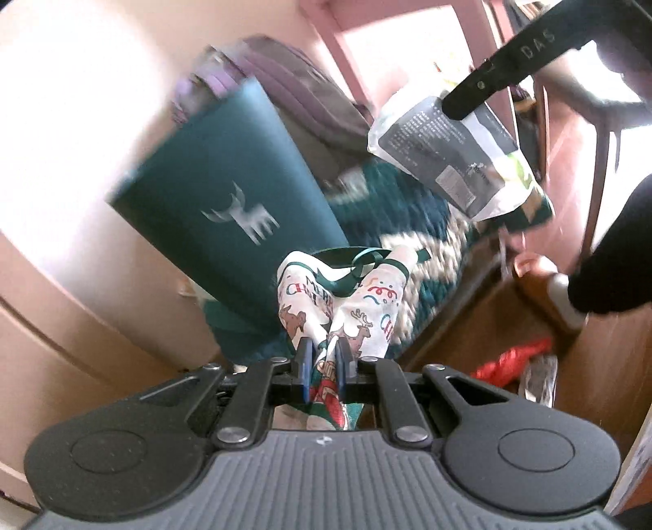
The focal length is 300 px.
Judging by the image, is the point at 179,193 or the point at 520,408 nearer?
the point at 520,408

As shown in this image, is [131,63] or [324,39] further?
[324,39]

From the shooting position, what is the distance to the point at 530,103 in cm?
65.5

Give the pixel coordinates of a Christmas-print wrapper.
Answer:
(346, 302)

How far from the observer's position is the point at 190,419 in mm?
64

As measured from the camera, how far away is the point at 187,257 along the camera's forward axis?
31.6 centimetres

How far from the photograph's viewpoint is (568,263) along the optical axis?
624 millimetres

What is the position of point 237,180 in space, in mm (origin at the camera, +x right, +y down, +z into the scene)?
(-91, -98, 299)

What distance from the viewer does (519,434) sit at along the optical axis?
5.3 cm

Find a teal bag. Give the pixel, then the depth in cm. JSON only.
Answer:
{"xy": [228, 192], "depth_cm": 30.1}

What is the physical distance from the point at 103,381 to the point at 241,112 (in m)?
0.740

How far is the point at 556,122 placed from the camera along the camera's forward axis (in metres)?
0.969

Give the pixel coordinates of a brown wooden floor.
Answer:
(603,359)

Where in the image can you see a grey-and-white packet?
[444, 151]

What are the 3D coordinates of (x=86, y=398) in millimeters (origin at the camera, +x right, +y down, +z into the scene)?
(-630, 327, 577)

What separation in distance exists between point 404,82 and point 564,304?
33.27 inches

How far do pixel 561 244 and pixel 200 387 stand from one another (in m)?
0.927

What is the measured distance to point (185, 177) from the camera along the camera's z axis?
26.8cm

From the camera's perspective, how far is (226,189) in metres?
0.298

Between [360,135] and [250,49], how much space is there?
1.074 feet

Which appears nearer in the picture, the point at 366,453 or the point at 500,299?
the point at 366,453
